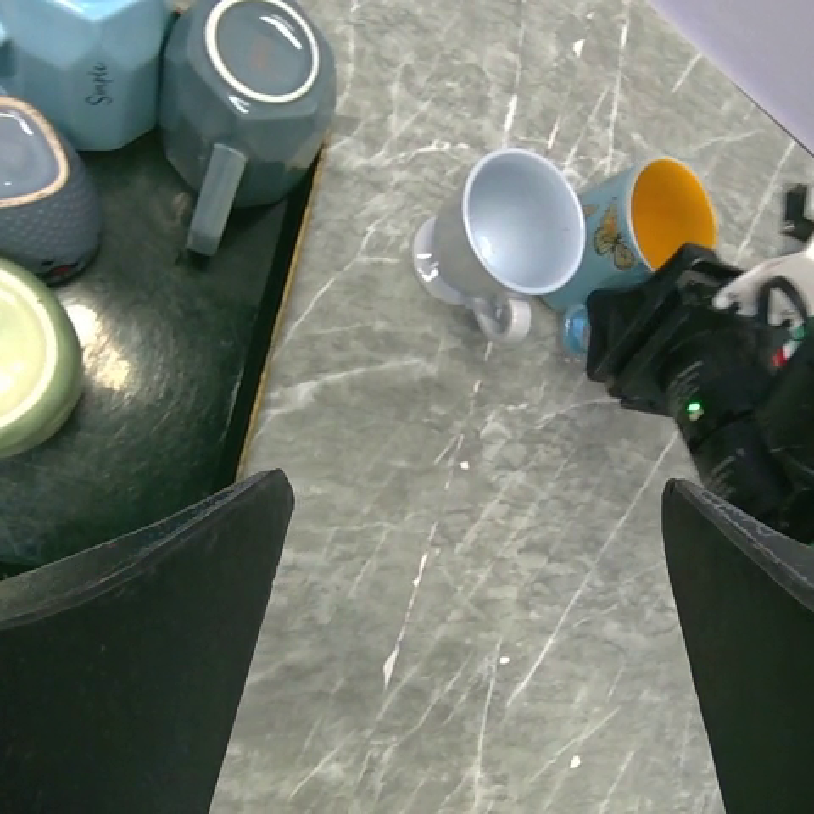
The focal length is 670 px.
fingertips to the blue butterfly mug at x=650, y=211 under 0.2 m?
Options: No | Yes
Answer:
No
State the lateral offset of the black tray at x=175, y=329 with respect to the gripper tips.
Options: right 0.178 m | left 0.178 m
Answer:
left 0.178 m
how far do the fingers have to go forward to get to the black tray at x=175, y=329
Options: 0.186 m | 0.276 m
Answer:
0.186 m
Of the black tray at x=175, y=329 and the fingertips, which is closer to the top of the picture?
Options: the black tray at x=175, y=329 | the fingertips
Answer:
the black tray at x=175, y=329
